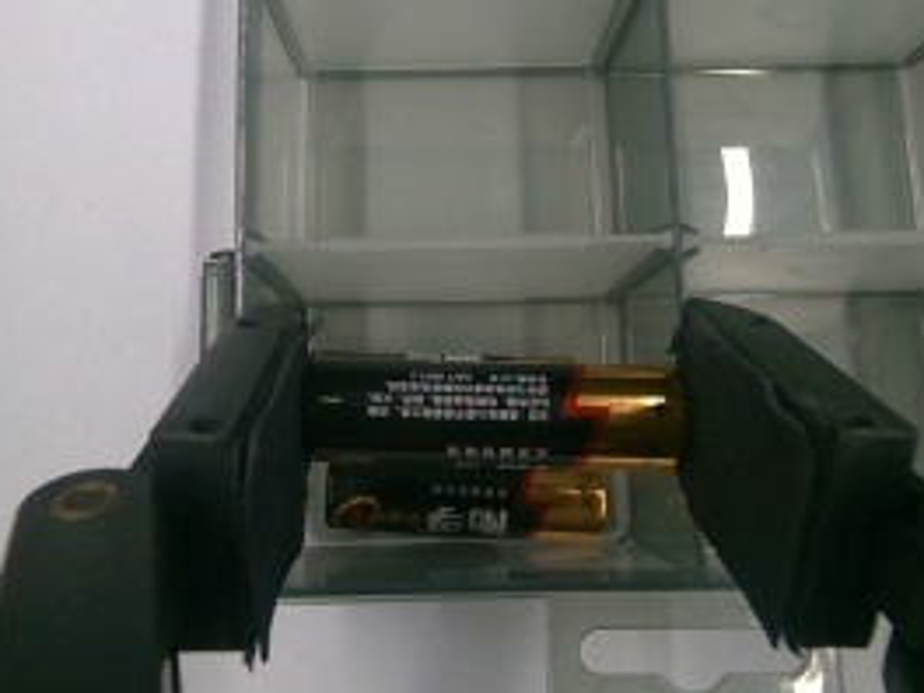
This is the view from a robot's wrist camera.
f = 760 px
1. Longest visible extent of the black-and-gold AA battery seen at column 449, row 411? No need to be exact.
That's around 4 cm.
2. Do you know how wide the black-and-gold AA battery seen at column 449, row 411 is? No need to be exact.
About 1 cm across.
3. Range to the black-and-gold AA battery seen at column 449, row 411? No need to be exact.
Looks like 8 cm.
